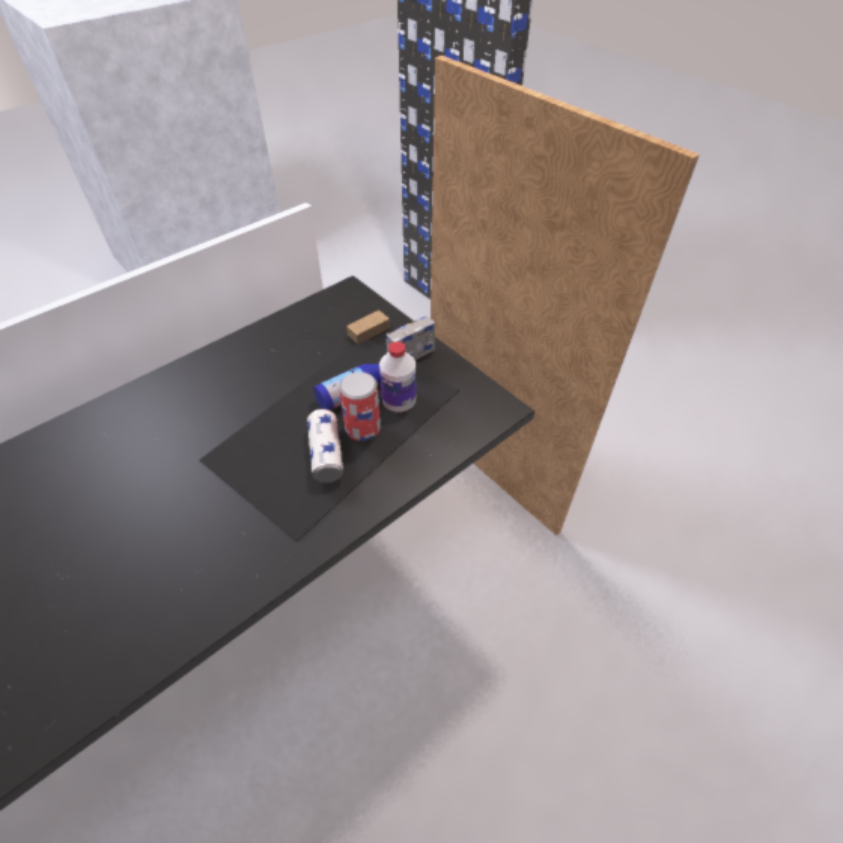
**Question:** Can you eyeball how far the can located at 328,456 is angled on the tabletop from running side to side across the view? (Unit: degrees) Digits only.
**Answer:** 79

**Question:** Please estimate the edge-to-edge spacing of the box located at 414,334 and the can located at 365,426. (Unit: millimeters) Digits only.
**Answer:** 138

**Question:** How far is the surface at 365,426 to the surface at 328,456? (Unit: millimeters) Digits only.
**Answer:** 94

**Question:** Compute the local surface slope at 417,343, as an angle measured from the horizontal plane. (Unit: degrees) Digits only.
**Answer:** 90

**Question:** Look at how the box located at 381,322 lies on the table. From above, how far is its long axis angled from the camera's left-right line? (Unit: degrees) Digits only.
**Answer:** 39

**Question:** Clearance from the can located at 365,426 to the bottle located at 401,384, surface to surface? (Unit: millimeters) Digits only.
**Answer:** 35

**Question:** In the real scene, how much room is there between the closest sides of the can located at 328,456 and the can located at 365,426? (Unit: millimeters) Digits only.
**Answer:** 14

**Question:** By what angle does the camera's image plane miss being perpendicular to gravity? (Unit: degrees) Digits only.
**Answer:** 41

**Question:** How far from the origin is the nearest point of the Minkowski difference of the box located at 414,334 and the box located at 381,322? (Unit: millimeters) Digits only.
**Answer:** 85

